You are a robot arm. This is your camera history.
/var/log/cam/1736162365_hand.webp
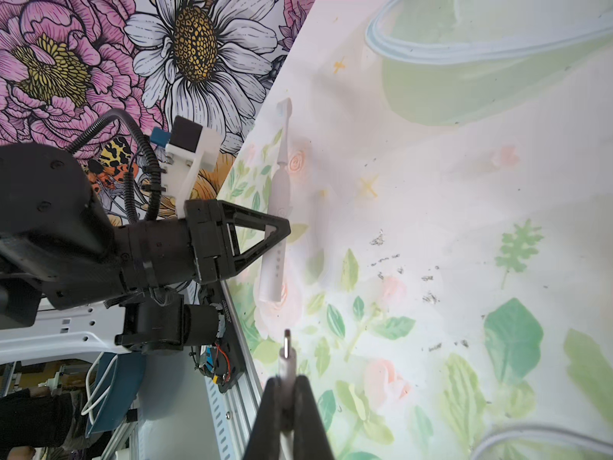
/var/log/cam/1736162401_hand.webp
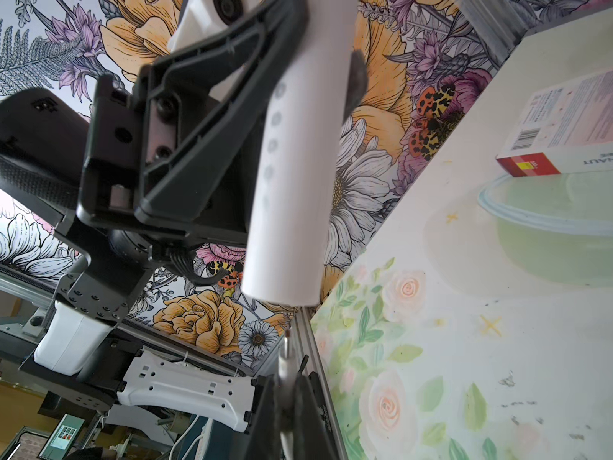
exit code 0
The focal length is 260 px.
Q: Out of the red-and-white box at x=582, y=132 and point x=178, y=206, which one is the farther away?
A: red-and-white box at x=582, y=132
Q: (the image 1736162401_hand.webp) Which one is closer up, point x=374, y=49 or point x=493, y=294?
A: point x=493, y=294
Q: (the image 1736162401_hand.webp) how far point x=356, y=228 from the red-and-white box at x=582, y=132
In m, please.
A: 0.400
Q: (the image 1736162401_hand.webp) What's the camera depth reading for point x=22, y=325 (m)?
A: 0.497
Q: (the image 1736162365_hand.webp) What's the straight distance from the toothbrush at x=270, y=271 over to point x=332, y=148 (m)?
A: 0.171
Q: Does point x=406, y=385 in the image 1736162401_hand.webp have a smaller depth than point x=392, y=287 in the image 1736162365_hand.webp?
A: no
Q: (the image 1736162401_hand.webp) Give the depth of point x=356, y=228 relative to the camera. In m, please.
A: 0.656
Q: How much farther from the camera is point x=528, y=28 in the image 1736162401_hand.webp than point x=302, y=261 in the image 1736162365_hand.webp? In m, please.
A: 0.214
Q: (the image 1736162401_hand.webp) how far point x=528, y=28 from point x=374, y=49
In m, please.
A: 0.296
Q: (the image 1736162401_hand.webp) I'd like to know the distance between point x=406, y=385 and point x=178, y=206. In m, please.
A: 0.389
